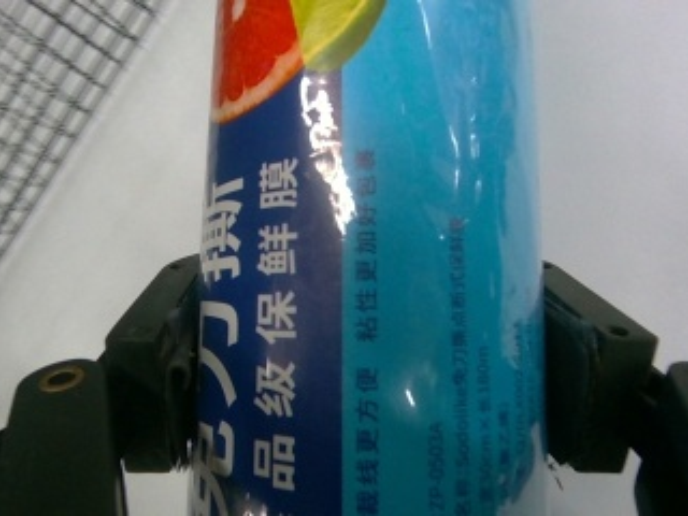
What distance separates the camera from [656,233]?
0.446ft

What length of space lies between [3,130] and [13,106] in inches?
0.46

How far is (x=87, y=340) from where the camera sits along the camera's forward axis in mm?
179

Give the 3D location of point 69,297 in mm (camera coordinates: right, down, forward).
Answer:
(-111, 16, 183)

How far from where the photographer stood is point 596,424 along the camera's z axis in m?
0.071

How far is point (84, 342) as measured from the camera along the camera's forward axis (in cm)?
17.9

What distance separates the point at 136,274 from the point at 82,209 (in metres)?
0.039

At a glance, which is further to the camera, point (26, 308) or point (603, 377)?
point (26, 308)

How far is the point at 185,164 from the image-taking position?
176 mm

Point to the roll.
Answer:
[377,267]

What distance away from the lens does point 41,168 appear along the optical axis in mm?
193

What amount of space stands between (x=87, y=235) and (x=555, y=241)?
17.2 cm

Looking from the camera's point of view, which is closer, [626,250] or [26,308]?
[626,250]

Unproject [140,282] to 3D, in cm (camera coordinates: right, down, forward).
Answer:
(-7.8, 0.9, 17.5)

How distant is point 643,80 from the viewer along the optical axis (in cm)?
14.1

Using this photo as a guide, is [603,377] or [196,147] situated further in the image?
[196,147]

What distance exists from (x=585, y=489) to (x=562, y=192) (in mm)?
81

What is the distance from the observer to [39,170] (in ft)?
0.632
